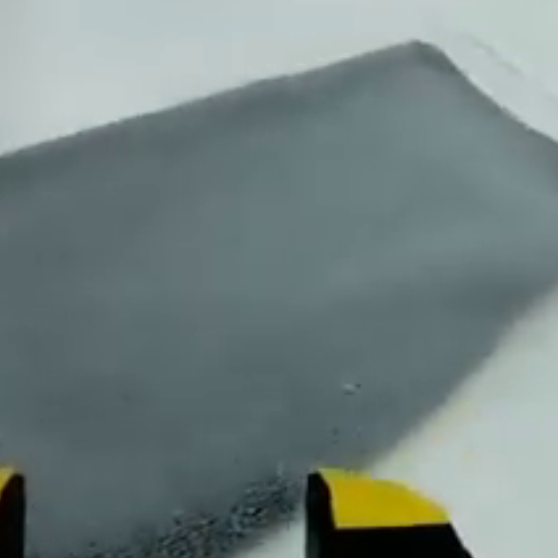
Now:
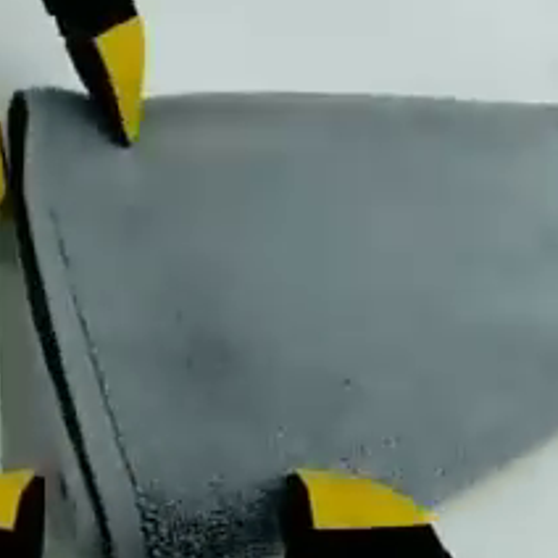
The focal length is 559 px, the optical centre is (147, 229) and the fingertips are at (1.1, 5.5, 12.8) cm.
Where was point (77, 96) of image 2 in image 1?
out of view
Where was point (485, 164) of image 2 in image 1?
[353, 121]
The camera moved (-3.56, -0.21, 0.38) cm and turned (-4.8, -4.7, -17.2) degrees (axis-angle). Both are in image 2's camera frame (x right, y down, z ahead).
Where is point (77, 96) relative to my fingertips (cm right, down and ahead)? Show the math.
In image 1: out of view, so can't triangulate
Depth ≈ 21.0 cm
Right of the camera = (x - centre x) * depth / focal length = (77 - 147) * 21.0 / 559 = -2.6 cm
Down from the camera = (y - centre y) * depth / focal length = (96 - 229) * 21.0 / 559 = -5.0 cm
Offset = (right, down, depth) - fingertips = (-2.6, -5.0, 21.0) - (1.1, 5.5, 12.8) = (-3.7, -10.5, 8.2) cm
Would the fingertips close on that exact spot? no
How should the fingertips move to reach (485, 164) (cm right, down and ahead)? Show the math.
In image 1: (353, 121)
Lens distortion: too large to triangulate
Depth ≈ 23.9 cm
Right of the camera ≈ 16.7 cm
Down from the camera ≈ -3.2 cm
Offset = (right, down, depth) - fingertips = (16.7, -3.2, 23.9) - (1.1, 5.5, 12.8) = (15.6, -8.7, 11.1) cm
Would the fingertips close on that exact spot? no
